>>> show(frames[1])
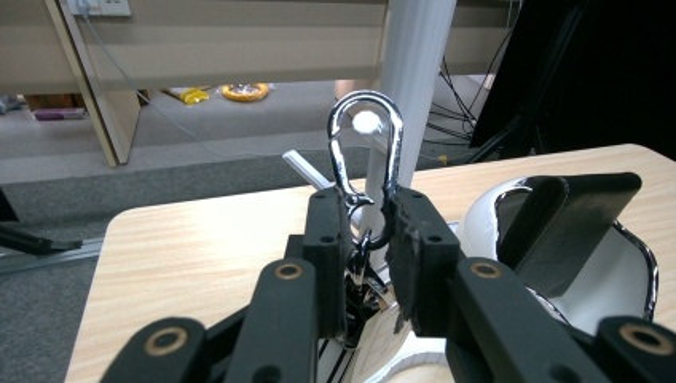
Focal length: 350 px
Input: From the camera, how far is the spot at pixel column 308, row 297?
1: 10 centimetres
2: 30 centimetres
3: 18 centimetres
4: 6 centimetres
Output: 4
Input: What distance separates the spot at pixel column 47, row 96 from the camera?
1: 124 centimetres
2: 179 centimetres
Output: 2
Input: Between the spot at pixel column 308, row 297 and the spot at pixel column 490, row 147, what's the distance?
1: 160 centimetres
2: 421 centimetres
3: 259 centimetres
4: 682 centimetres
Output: 1
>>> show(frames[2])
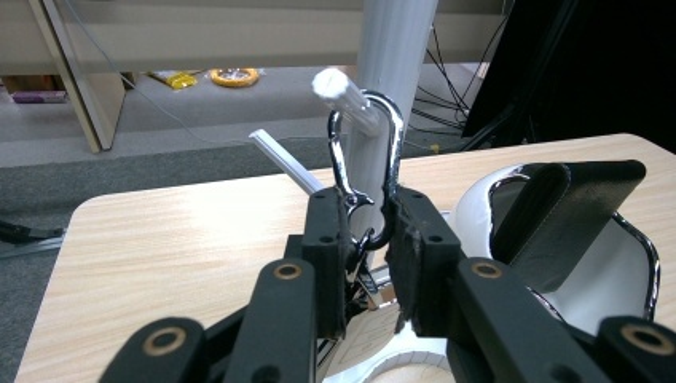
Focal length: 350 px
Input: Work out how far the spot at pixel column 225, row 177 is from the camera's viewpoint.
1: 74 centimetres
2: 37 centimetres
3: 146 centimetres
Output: 3
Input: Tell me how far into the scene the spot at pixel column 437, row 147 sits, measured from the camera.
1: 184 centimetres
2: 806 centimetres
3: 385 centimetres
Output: 1
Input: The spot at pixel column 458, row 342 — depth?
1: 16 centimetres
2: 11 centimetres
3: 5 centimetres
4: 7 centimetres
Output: 4
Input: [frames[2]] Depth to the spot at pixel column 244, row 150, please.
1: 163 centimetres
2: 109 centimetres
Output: 1
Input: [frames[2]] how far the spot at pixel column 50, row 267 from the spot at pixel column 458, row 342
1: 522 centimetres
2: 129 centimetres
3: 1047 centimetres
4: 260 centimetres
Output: 2
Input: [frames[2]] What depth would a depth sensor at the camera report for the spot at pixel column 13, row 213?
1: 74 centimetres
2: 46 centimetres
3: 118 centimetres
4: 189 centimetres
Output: 3
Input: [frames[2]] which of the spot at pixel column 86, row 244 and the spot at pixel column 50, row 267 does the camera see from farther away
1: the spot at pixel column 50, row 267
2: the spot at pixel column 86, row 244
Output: 1
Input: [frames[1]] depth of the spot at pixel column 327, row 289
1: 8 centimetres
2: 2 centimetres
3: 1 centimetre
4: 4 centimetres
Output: 1
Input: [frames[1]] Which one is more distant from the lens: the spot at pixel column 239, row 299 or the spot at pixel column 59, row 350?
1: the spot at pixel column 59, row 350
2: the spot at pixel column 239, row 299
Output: 1
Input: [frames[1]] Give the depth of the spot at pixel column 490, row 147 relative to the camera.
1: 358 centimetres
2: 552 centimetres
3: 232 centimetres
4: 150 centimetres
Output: 4
